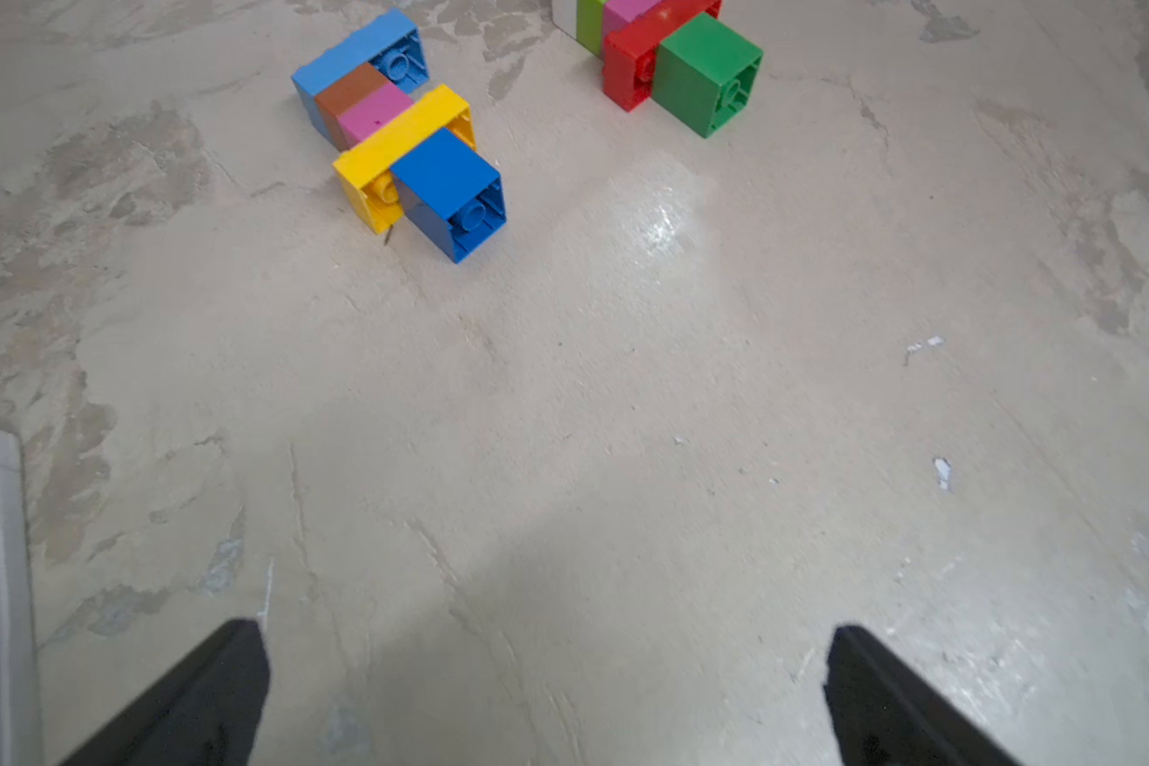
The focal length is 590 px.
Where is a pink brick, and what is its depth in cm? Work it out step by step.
Pixel: (361, 121)
Edges: (343, 134), (401, 90)
Apparent size = sqrt((401 - 343)^2 + (134 - 90)^2) = 73 px
Physical size ≈ 3.1 cm
Depth = focal length * physical size / apparent size = 590 * 3.1 / 73 = 25.1 cm
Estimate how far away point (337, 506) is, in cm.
21.4
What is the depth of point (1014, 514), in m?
0.21
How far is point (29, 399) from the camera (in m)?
0.24
